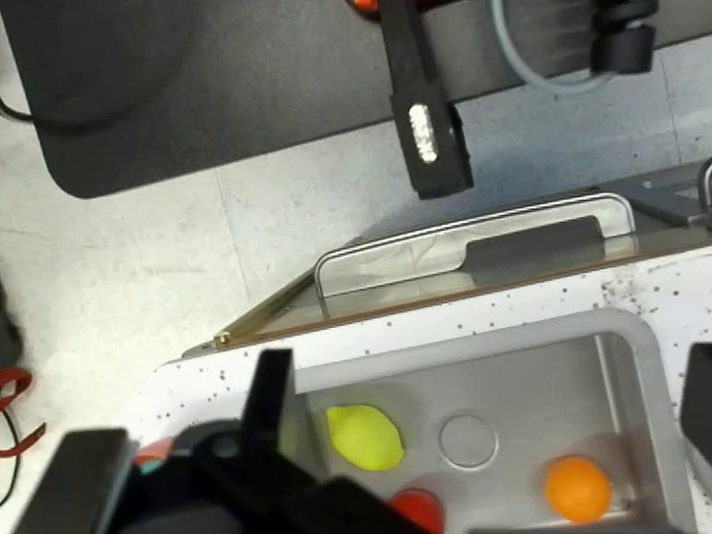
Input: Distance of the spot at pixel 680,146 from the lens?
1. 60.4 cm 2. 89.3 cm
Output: 2.
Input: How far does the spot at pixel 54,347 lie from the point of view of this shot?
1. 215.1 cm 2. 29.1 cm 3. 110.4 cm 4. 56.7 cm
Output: 3.
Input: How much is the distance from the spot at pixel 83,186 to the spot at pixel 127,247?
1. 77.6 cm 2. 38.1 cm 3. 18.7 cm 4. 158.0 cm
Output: 1.
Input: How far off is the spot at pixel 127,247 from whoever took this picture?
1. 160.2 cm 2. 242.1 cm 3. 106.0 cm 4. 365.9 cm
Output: 3.
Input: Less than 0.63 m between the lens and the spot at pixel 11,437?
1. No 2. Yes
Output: 1.
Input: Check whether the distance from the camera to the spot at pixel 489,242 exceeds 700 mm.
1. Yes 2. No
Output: 2.
